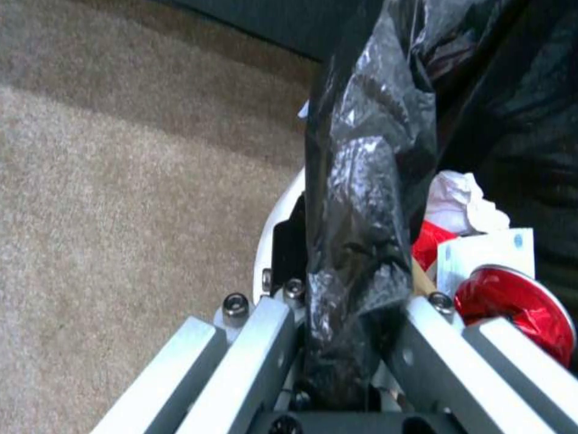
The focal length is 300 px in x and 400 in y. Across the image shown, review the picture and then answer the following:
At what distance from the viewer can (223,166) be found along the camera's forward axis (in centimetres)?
42.3

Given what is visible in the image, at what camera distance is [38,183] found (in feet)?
1.129

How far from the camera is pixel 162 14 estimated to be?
0.454 meters

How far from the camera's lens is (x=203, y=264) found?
15.02 inches

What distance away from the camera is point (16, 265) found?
31.9cm

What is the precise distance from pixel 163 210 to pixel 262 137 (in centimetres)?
16.5

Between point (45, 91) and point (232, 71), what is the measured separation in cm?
24.5

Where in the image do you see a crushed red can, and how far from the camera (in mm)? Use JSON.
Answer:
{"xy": [520, 308], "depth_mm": 157}

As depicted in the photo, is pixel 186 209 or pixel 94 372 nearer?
pixel 94 372

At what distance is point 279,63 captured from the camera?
502mm

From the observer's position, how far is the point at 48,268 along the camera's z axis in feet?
1.074

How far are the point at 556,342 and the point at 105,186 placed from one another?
0.432m

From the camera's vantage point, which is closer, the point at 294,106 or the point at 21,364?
the point at 21,364

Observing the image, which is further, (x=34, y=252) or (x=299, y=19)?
(x=34, y=252)

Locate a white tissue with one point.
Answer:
[460, 202]

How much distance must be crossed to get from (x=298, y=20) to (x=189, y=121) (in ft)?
0.768

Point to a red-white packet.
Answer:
(478, 256)

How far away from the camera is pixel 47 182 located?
347 millimetres

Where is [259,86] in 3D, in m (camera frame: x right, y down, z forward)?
(-0.048, -0.157, 0.477)

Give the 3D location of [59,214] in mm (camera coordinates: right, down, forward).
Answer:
(-268, -2, 343)
